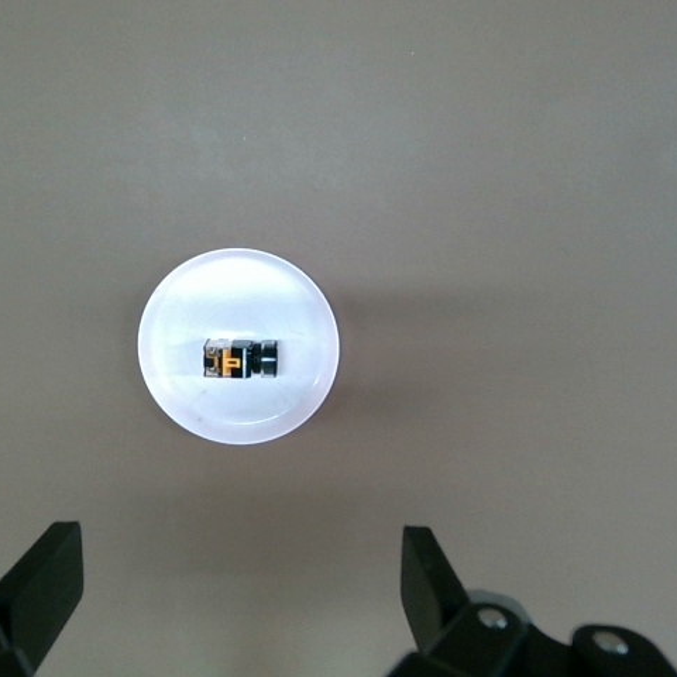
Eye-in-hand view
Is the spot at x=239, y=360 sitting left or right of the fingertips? Left.
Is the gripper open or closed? The gripper is open.
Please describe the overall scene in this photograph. A round, pale dish rests on a plain greyish-brown surface, with a small black and orange object lying inside it. Two dark gripper fingers are visible at the bottom of the view, one on each side. Soft shadows fall across the surface.
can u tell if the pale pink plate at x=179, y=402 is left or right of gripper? Left.
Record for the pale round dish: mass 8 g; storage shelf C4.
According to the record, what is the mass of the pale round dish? 8 g
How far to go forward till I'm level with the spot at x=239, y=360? 12.8 inches.
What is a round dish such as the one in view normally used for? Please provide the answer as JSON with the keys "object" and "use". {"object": "round dish", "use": "holding or serving food or small items"}
